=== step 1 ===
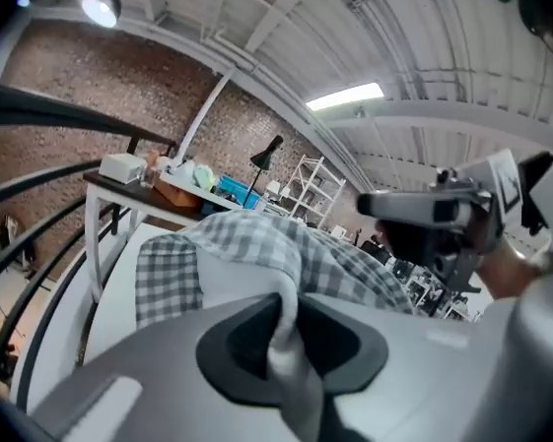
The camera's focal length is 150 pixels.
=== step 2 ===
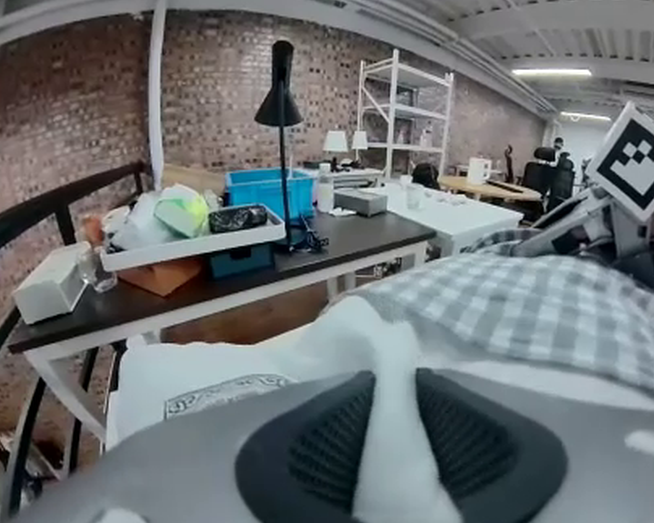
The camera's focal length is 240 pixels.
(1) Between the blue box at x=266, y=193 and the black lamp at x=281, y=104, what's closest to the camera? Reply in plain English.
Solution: It looks like the black lamp is nearer.
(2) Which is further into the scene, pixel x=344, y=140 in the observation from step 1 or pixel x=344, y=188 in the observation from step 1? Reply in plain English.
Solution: pixel x=344, y=188 in the observation from step 1
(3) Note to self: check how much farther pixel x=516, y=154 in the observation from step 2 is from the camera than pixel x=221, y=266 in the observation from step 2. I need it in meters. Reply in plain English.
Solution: by 3.79 meters
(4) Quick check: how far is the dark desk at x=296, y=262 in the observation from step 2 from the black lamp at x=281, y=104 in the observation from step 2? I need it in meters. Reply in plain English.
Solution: Best guess: 0.39 meters.
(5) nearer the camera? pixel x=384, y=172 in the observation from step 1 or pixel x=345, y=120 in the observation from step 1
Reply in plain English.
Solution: Pixel x=345, y=120 in the observation from step 1, I think.
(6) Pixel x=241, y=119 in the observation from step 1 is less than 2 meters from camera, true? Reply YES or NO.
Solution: NO
